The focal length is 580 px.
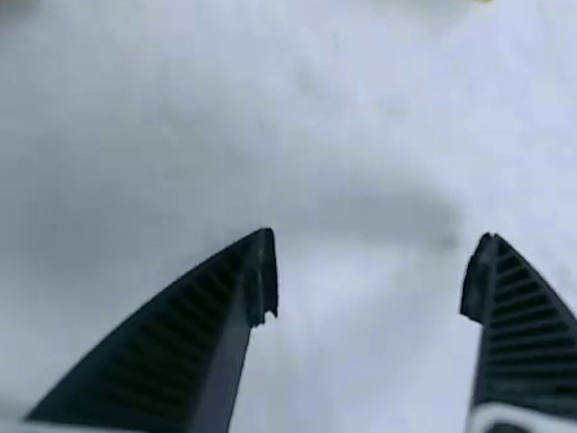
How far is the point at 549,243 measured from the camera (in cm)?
13.5

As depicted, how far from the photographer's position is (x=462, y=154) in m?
0.128

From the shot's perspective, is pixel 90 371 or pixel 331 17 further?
pixel 331 17

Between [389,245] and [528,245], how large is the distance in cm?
3.3

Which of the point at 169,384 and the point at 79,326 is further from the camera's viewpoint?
the point at 79,326

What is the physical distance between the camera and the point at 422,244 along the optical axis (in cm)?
13.7

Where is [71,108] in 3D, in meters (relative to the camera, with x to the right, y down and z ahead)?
(-0.047, -0.024, 0.129)

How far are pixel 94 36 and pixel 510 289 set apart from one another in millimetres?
98

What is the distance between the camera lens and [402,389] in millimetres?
154

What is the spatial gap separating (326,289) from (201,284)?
0.134ft

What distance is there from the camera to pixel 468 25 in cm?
11.7

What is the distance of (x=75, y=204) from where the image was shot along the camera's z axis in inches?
5.41

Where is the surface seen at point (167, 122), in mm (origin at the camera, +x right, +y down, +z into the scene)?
(-26, -21, 129)

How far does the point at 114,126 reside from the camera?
0.427 ft

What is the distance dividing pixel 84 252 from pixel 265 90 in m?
0.058

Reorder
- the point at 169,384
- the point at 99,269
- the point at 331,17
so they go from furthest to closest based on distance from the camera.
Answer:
the point at 99,269 > the point at 331,17 > the point at 169,384

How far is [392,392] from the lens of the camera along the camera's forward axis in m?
0.155

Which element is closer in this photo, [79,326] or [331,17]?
[331,17]

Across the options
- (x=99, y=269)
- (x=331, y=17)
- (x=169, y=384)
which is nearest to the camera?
(x=169, y=384)

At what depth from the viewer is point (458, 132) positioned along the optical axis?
126 mm

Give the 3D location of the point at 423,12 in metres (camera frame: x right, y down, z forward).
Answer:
(0.027, -0.042, 0.116)

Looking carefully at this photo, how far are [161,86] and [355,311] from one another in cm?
7.1

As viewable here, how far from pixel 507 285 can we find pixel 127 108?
0.285 feet
